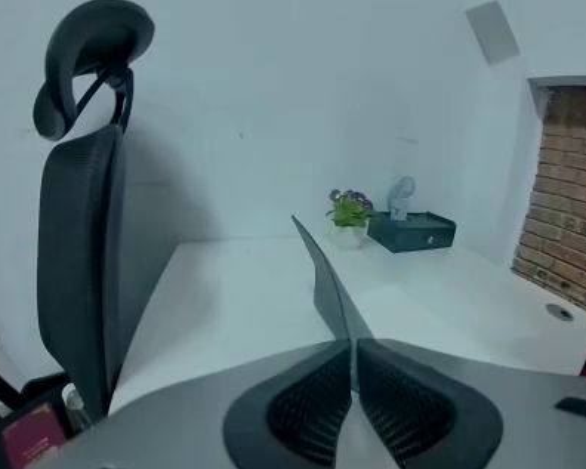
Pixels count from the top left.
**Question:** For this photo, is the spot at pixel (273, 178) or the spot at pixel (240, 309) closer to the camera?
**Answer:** the spot at pixel (240, 309)

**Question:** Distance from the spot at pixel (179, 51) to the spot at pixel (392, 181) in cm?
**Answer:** ~63.5 centimeters

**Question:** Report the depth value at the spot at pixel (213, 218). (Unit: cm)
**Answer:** ~53.9 centimeters

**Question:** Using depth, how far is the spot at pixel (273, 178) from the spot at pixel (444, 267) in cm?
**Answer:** ~46.8 centimeters

